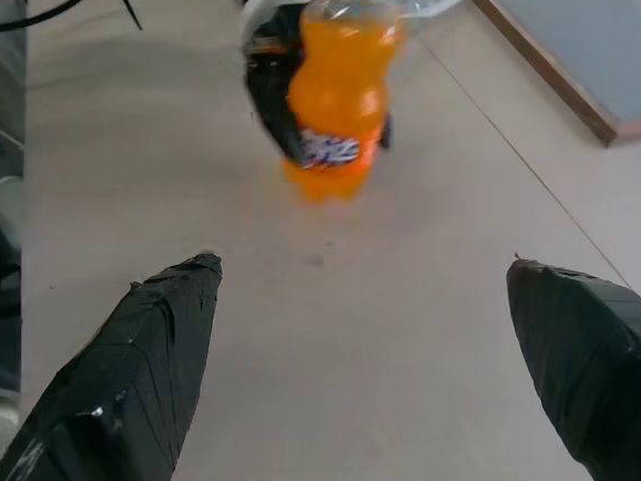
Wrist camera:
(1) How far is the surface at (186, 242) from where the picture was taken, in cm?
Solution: about 27.8 cm
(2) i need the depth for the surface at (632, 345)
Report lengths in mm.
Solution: about 63 mm
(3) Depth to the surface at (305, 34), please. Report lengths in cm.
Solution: about 19.8 cm
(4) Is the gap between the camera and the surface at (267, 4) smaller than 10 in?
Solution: yes
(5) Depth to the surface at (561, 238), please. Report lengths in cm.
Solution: about 31.5 cm
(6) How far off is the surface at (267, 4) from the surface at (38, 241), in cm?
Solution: about 20.0 cm
